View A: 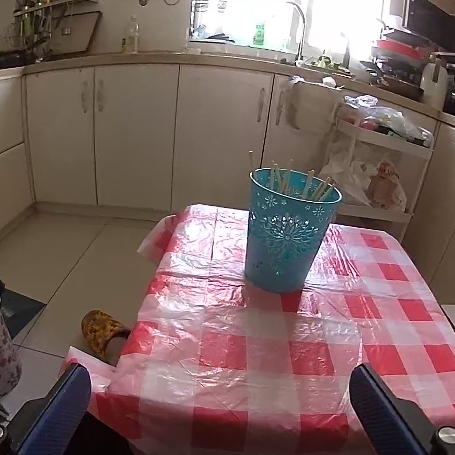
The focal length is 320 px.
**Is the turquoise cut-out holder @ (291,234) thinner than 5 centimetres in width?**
No.

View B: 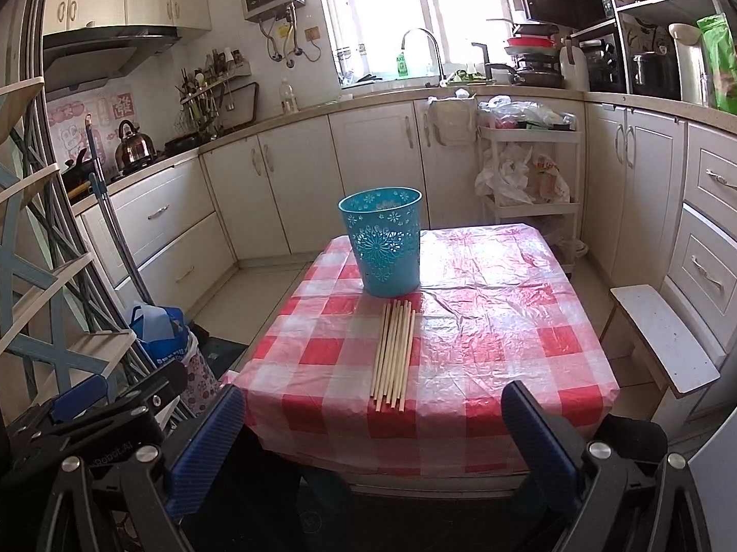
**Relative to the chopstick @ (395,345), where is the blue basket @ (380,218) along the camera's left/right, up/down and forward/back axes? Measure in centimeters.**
Left: 1.9 centimetres, up: 17.9 centimetres, forward: 1.5 centimetres.

